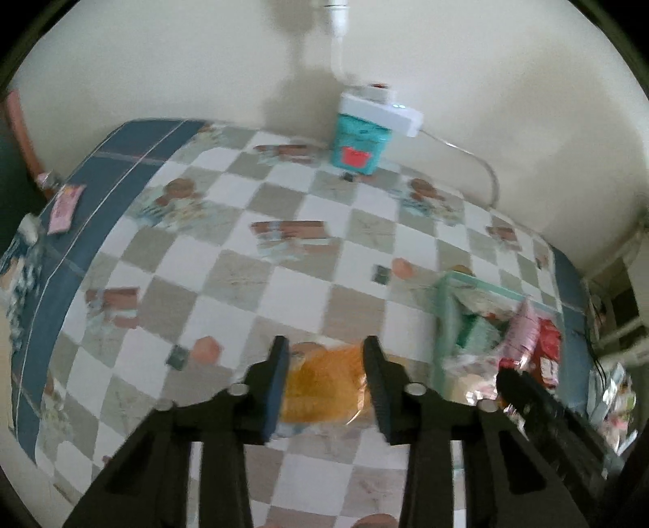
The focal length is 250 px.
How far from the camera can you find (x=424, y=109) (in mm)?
307

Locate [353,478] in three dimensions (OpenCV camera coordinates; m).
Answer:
(0.029, 0.192, 0.183)

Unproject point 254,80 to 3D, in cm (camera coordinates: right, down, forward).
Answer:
(-11.8, -34.2, 31.7)

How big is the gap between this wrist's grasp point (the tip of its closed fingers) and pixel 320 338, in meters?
0.118

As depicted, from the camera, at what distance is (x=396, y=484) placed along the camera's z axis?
0.601 ft

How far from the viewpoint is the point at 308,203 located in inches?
12.81

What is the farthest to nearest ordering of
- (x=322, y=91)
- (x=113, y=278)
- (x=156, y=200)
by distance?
(x=322, y=91), (x=156, y=200), (x=113, y=278)

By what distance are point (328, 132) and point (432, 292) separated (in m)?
0.321

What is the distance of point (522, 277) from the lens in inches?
13.74

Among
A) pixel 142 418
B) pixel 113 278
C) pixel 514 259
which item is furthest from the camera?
pixel 514 259

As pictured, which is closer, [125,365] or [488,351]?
[125,365]

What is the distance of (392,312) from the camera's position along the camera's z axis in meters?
0.273

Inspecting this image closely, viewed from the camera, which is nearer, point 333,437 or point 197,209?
point 333,437

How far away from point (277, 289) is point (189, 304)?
9.8cm

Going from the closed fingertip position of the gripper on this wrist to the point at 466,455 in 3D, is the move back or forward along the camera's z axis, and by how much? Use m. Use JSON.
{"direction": "back", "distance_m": 0.072}

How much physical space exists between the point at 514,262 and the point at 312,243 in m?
0.374

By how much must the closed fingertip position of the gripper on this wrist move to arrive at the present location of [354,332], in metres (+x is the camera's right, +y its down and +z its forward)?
(0.033, 0.020, 0.125)

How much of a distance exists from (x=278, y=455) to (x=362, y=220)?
29.6 cm

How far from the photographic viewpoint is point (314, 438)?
199 mm

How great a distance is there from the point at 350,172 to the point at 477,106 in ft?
0.823

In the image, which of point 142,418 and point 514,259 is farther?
point 514,259

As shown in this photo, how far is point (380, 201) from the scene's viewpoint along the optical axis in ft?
1.157

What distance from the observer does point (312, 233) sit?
0.994ft

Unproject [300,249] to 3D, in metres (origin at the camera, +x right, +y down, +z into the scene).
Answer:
(-0.027, -0.035, 0.290)

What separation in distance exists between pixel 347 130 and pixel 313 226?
150 mm

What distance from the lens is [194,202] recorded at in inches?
11.58

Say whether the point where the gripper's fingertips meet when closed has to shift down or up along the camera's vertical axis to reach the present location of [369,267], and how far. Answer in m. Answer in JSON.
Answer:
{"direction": "up", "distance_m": 0.048}
